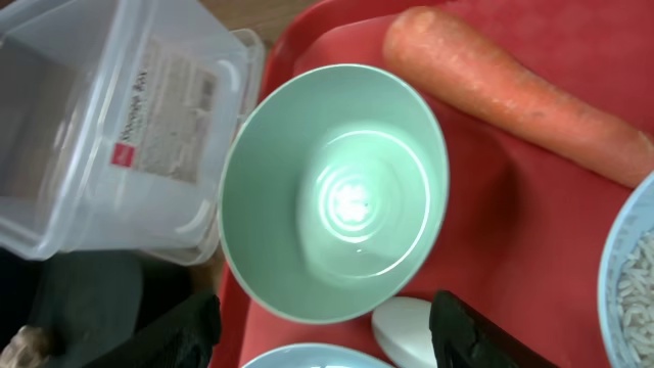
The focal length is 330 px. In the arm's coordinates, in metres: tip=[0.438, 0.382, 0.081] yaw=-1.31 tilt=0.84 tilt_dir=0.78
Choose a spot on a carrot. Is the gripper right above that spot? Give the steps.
Carrot: pixel (511, 93)
Going straight down, the gripper lands at: (378, 297)
Gap right in the image ~ 0.058 m
Gap up in the image ~ 0.082 m
Image right, in the arm's axes = (cos(yaw), sin(yaw)) = (cos(-1.31), sin(-1.31)) = (0.258, -0.966)
Image up, in the arm's axes = (-sin(yaw), cos(yaw)) = (0.966, 0.258)
Move = gap right * image right + gap up * image up = 0.058 * (0.258, -0.966) + 0.082 * (0.966, 0.258) = (0.094, -0.035) m
New position = tip + move = (0.438, 0.382) + (0.094, -0.035) = (0.532, 0.347) m
Distance to move = sqrt(0.094**2 + (-0.035)**2) = 0.100 m
Lined up (within 0.02 m)? 0.100 >= 0.02, so no
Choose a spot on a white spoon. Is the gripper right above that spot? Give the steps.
White spoon: pixel (409, 326)
Going straight down, the gripper lands at: (378, 297)
Gap right in the image ~ 0.003 m
Gap up in the image ~ -0.014 m
Image right, in the arm's axes = (cos(yaw), sin(yaw)) = (cos(-1.31), sin(-1.31)) = (0.258, -0.966)
Image up, in the arm's axes = (-sin(yaw), cos(yaw)) = (0.966, 0.258)
Move = gap right * image right + gap up * image up = 0.003 * (0.258, -0.966) + (-0.014) * (0.966, 0.258) = (-0.013, -0.007) m
New position = tip + move = (0.438, 0.382) + (-0.013, -0.007) = (0.425, 0.375) m
Distance to move = sqrt((-0.013)**2 + (-0.007)**2) = 0.015 m
Lined up (within 0.02 m)? 0.015 < 0.02, so yes
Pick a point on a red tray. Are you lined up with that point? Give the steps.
Red tray: pixel (491, 235)
Going straight down, the gripper lands at: (378, 297)
Gap right in the image ~ 0.042 m
Gap up in the image ~ 0.026 m
Image right, in the arm's axes = (cos(yaw), sin(yaw)) = (cos(-1.31), sin(-1.31)) = (0.258, -0.966)
Image up, in the arm's axes = (-sin(yaw), cos(yaw)) = (0.966, 0.258)
Move = gap right * image right + gap up * image up = 0.042 * (0.258, -0.966) + 0.026 * (0.966, 0.258) = (0.036, -0.034) m
New position = tip + move = (0.438, 0.382) + (0.036, -0.034) = (0.474, 0.348) m
Distance to move = sqrt(0.036**2 + (-0.034)**2) = 0.050 m
Lined up (within 0.02 m)? 0.050 >= 0.02, so no
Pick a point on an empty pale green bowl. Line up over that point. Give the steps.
Empty pale green bowl: pixel (337, 194)
Going straight down, the gripper lands at: (378, 297)
Gap right in the image ~ -0.036 m
Gap up in the image ~ 0.054 m
Image right, in the arm's axes = (cos(yaw), sin(yaw)) = (cos(-1.31), sin(-1.31)) = (0.258, -0.966)
Image up, in the arm's axes = (-sin(yaw), cos(yaw)) = (0.966, 0.258)
Move = gap right * image right + gap up * image up = -0.036 * (0.258, -0.966) + 0.054 * (0.966, 0.258) = (0.043, 0.049) m
New position = tip + move = (0.438, 0.382) + (0.043, 0.049) = (0.481, 0.431) m
Distance to move = sqrt(0.043**2 + 0.049**2) = 0.065 m
Lined up before moving (within 0.02 m)? 0.065 >= 0.02, so no
